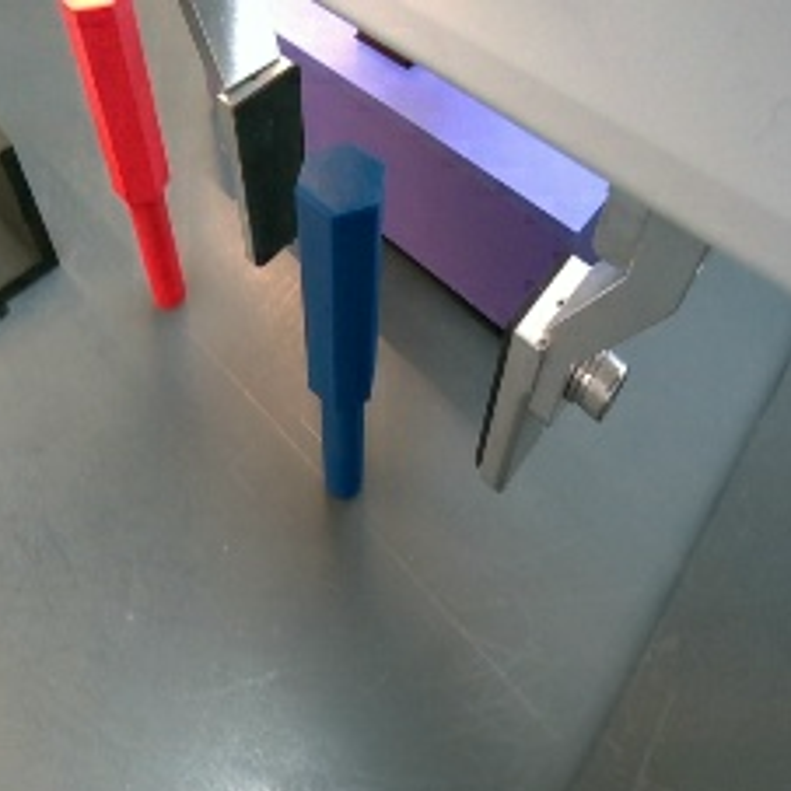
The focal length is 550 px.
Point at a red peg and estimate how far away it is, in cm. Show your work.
Pixel: (106, 43)
Opposite edges: (105, 157), (163, 141)
Size in the image = sqrt((163 - 105)^2 + (157 - 141)^2) = 60 px
Physical size ≈ 2.1 cm
Depth = focal length * physical size / size in the image = 550 * 2.1 / 60 = 19.2 cm
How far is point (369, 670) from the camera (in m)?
0.179
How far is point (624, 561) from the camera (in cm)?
19.6
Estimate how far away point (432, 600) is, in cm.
18.9
